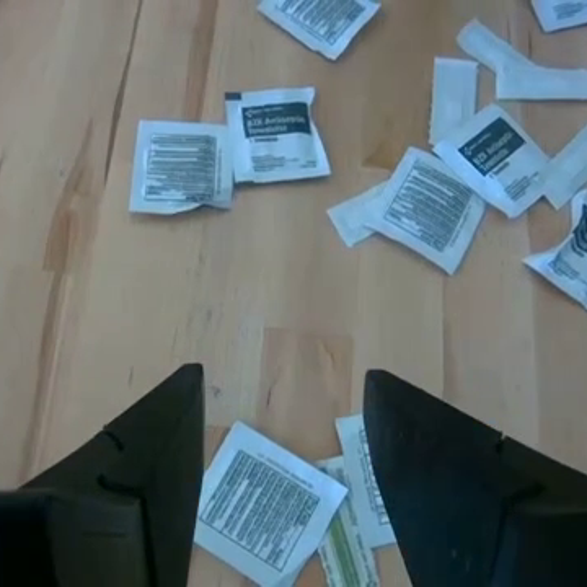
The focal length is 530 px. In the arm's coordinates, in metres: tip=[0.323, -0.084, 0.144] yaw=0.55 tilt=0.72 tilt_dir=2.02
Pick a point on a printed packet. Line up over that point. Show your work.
Printed packet: pixel (258, 499)
Spot straight below the gripper: (240, 448)
Offset right in the image ≈ 0.008 m
Offset up in the image ≈ -0.021 m
Image right, in the arm's axes = (cos(yaw), sin(yaw)) = (cos(0.55), sin(0.55)) = (0.853, 0.523)
Image up, in the arm's axes = (-sin(yaw), cos(yaw)) = (-0.523, 0.853)
Move = offset right × image right + offset up × image up = 0.008 × (0.853, 0.523) + (-0.021) × (-0.523, 0.853) = (0.018, -0.014) m
Goal = tip + move = (0.323, -0.084) + (0.018, -0.014) = (0.341, -0.098) m
Distance to move = √(0.018² + (-0.014)²) = 0.023 m
Lined up already (within 0.02 m)? 0.023 ≥ 0.02, so no
